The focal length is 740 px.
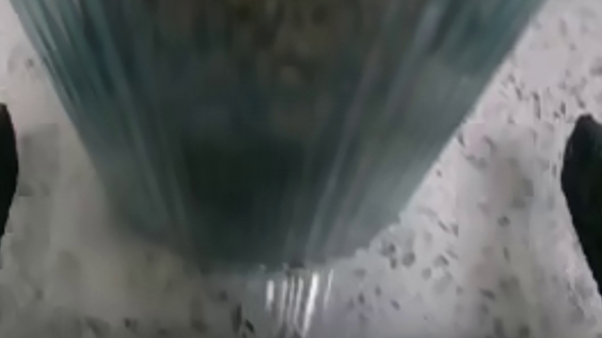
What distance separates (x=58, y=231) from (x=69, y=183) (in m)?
0.011

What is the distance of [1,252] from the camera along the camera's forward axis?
13.8 centimetres

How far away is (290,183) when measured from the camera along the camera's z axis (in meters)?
0.105

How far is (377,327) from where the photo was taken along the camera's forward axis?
0.139 meters

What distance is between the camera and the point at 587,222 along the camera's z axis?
0.124m

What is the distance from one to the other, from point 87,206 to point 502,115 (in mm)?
90

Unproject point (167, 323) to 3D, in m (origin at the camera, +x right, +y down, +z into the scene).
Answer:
(-0.025, 0.029, 0.135)

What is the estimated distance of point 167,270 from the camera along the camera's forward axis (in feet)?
0.459

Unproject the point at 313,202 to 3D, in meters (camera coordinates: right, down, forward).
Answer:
(0.002, 0.005, 0.113)

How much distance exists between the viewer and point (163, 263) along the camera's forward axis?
0.140 meters

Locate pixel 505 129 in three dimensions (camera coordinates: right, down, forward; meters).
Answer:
(0.043, -0.008, 0.161)

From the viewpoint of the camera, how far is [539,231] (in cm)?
15.1

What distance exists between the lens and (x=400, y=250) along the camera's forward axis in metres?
0.146

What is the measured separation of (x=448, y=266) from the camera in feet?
0.478
